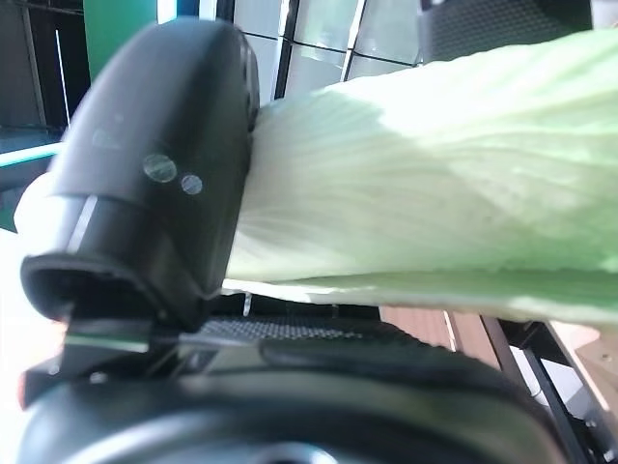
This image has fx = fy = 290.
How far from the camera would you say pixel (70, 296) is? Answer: 5.2 centimeters
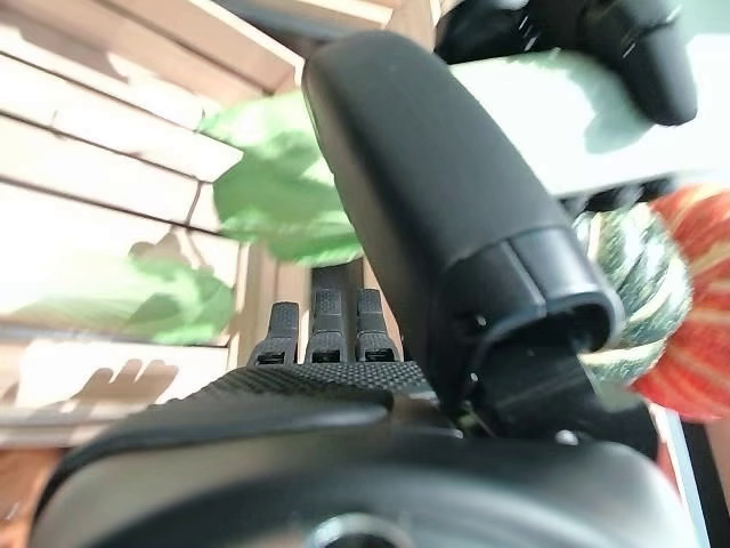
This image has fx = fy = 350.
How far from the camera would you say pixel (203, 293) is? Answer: 37.2 centimeters
